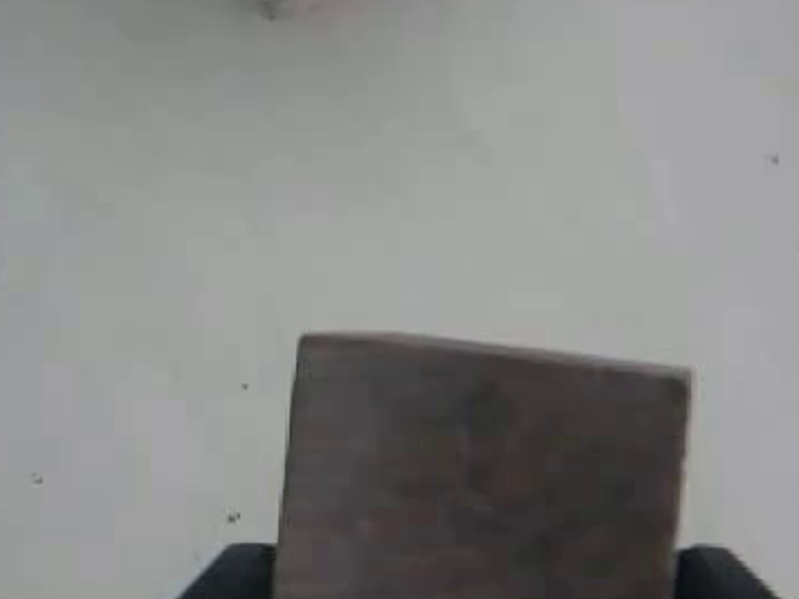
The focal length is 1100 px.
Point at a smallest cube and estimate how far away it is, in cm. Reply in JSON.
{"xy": [481, 514], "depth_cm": 10.6}
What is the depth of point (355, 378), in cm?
10.7
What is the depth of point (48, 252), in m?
0.224
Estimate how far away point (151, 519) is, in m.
0.223
